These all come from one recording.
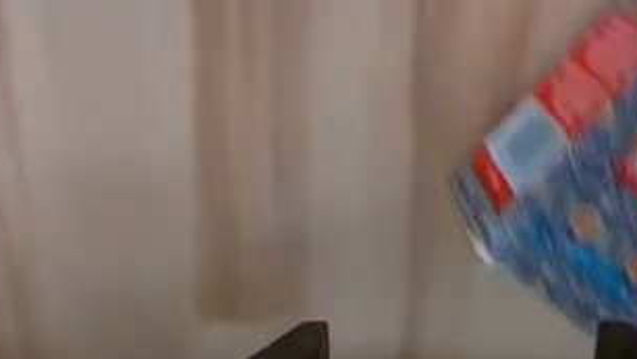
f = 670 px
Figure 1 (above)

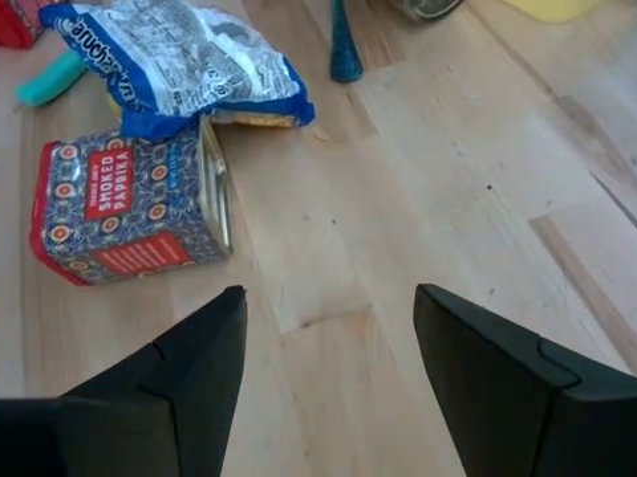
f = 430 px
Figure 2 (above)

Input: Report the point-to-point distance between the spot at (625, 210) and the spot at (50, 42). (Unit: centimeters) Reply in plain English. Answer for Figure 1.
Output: Straight-line distance, the spot at (625, 210) to the spot at (50, 42): 14.9 cm.
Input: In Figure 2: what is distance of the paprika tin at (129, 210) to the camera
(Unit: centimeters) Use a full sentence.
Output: Measured from the camera, the paprika tin at (129, 210) is 18.5 cm away.
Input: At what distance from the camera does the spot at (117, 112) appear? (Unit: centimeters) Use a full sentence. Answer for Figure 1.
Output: Relative to the camera, the spot at (117, 112) sits at a depth of 18.8 cm.
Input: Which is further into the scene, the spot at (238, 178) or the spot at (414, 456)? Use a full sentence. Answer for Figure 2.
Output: Between the spot at (238, 178) and the spot at (414, 456), the one lying at greater depth is the spot at (238, 178).
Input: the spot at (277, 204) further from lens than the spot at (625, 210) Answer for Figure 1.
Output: Yep.
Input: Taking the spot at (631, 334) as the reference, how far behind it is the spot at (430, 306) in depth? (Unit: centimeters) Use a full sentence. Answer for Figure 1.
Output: How much farther the spot at (430, 306) is than the spot at (631, 334) from the camera: 13.1 cm.
